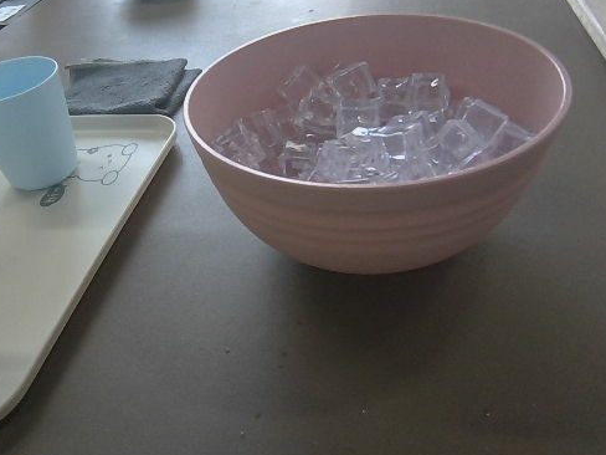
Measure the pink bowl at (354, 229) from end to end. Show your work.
Physical size: about 15.0 cm
Opposite edges: (193, 144), (549, 144)
Apparent size = 549 - 193 = 356 px
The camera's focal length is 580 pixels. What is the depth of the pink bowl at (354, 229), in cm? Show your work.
Distance = focal length * physical size / apparent size = 580 * 15.0 / 356 = 24.4 cm
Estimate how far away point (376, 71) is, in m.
0.362
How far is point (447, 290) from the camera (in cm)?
29.4
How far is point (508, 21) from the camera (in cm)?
50.5
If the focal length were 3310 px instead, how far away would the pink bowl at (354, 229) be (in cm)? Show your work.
Distance = focal length * physical size / apparent size = 3310 * 15.0 / 356 = 139.5 cm
